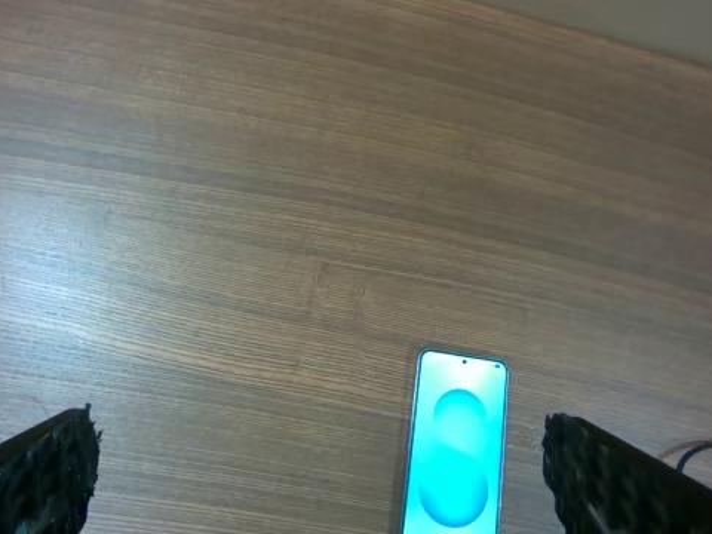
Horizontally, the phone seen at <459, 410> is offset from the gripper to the right.
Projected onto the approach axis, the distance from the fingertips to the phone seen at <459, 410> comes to eight inches.
